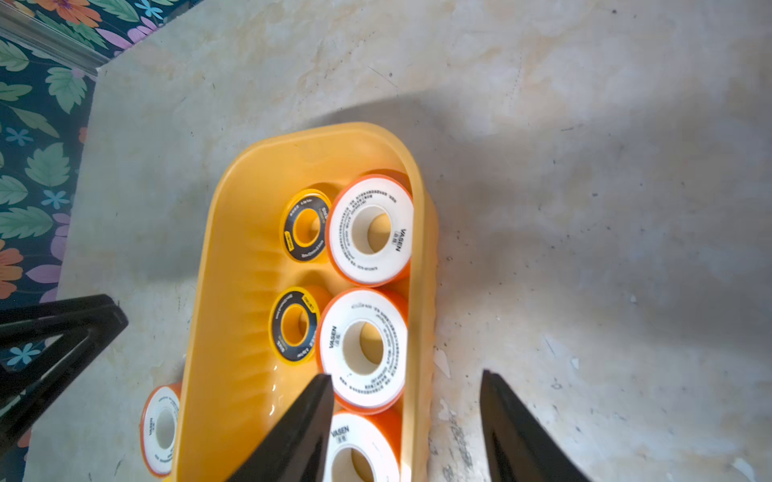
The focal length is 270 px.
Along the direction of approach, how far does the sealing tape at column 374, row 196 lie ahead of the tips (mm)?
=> Around 111 mm to go.
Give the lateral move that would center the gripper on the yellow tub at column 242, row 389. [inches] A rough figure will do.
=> It's 5 in left.
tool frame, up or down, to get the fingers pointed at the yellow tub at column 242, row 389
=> In the gripper's own frame, pointing straight at the yellow tub at column 242, row 389 requires the gripper to move down.
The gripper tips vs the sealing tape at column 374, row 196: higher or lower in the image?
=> The gripper tips are lower in the image.
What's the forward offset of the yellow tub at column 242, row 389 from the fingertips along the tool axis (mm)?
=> About 68 mm, forward only.
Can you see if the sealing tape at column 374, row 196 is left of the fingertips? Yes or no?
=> yes
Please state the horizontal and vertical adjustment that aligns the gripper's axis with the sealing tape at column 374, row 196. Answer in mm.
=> It's 16 mm left and 28 mm up in the gripper's frame.
